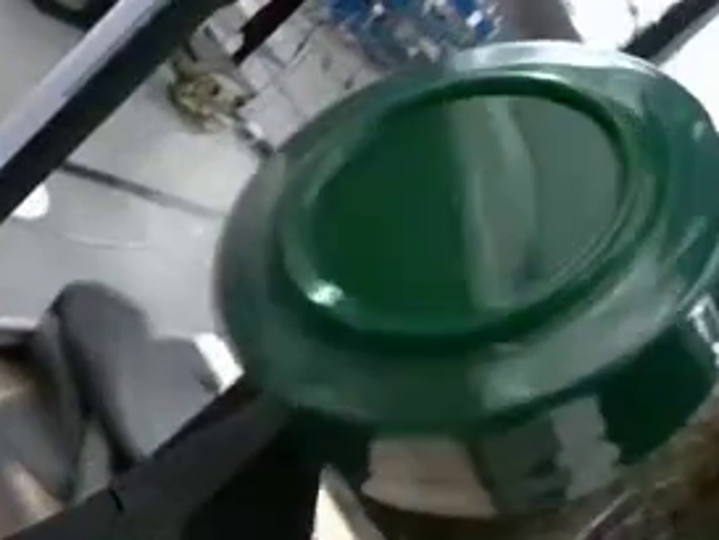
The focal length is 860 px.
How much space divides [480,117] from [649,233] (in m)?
0.025

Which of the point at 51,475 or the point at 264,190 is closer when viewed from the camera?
the point at 264,190

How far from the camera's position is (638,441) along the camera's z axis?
77mm

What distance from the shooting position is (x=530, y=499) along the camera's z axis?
0.080m

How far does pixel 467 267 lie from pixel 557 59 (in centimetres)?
2.9

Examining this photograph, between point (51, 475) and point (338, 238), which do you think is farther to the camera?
point (51, 475)

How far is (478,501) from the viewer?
0.081m

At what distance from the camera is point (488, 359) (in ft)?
0.245

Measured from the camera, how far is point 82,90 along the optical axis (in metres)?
0.461

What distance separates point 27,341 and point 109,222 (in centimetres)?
216.7

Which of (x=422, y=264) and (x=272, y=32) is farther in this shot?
(x=272, y=32)

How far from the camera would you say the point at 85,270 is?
2.507m

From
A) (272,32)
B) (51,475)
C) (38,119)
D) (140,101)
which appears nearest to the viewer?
(51,475)

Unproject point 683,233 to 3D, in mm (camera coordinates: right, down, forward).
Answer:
(29, -3, 74)

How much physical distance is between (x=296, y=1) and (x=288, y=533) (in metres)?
4.287

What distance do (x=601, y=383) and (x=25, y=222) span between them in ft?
8.351

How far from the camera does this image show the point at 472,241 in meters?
0.082

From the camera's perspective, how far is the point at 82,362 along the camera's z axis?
0.690 metres

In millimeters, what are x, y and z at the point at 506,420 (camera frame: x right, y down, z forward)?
(13, 13, 72)

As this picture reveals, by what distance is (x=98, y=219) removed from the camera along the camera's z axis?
2.780 meters

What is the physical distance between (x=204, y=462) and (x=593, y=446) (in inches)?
1.48

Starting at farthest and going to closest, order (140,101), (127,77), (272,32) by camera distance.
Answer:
(272,32) → (140,101) → (127,77)

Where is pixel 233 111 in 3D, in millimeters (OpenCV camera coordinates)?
(-586, -753, 4184)
